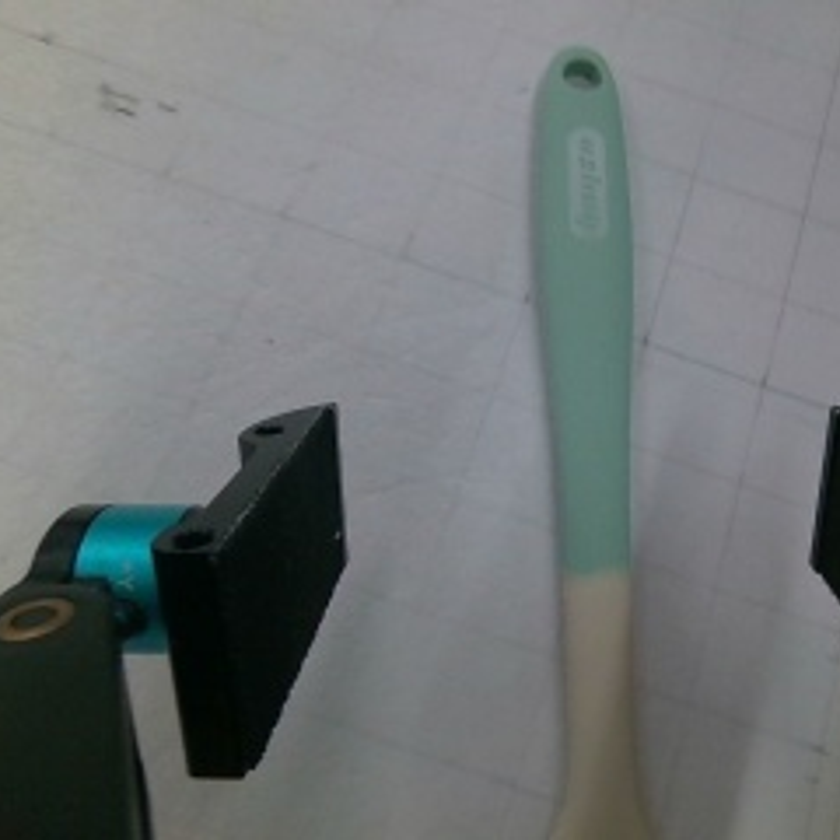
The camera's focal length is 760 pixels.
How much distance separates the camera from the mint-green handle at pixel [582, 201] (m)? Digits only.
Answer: 0.145
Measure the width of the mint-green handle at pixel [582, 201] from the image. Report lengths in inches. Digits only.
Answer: 0.7
